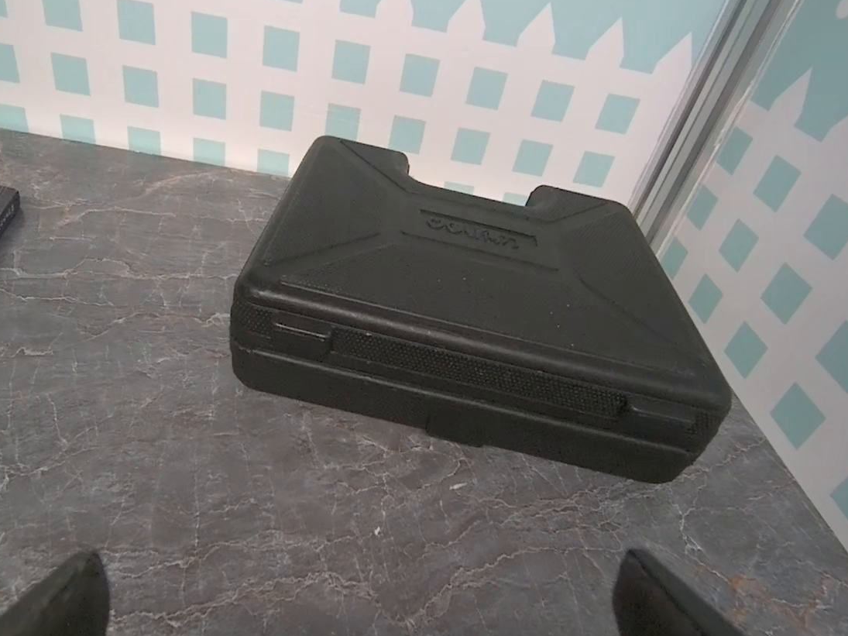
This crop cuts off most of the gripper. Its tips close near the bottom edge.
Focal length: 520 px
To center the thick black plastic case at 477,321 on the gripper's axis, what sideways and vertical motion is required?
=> Right: 2.0 inches / down: 1.1 inches
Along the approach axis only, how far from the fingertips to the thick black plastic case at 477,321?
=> Roughly 5.8 inches
